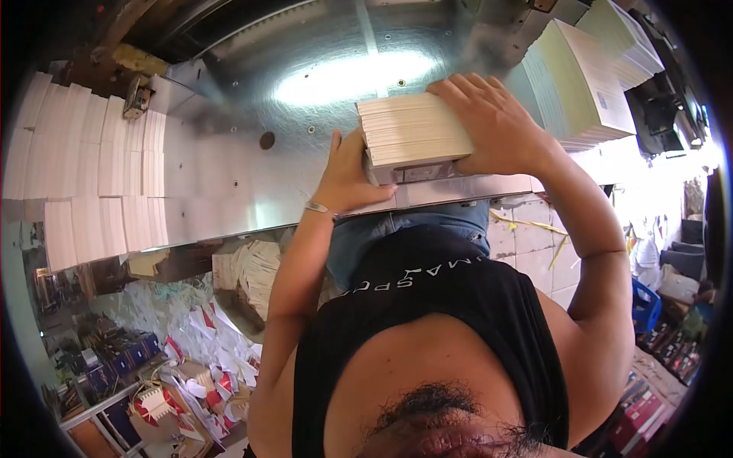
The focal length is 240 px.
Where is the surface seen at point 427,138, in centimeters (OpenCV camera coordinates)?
(7.8, -10.5, 25.2)

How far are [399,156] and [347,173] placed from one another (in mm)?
126

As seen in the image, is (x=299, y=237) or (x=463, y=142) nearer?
(x=463, y=142)

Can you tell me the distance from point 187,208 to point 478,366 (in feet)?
2.293

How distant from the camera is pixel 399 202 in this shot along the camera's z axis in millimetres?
416

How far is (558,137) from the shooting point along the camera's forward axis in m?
0.302

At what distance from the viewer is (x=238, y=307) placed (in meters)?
0.783

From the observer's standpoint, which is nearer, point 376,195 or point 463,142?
point 463,142

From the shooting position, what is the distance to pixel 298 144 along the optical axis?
43.2cm

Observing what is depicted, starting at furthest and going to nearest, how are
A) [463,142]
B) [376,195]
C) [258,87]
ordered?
1. [258,87]
2. [376,195]
3. [463,142]

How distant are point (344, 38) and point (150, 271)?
3.209 feet

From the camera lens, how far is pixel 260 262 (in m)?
0.747

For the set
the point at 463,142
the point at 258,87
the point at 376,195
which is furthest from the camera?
the point at 258,87

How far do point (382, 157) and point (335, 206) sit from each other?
0.134 metres

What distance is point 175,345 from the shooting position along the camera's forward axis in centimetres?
134.5

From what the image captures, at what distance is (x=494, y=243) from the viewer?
1.093m

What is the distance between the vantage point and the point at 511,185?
1.248ft

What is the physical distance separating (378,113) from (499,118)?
144 millimetres

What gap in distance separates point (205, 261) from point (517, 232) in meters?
1.504

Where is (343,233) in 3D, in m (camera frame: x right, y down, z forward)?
(-0.040, 0.009, 0.565)

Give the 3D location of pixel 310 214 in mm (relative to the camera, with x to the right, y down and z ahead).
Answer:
(-81, -25, 383)

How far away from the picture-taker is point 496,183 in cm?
38.6
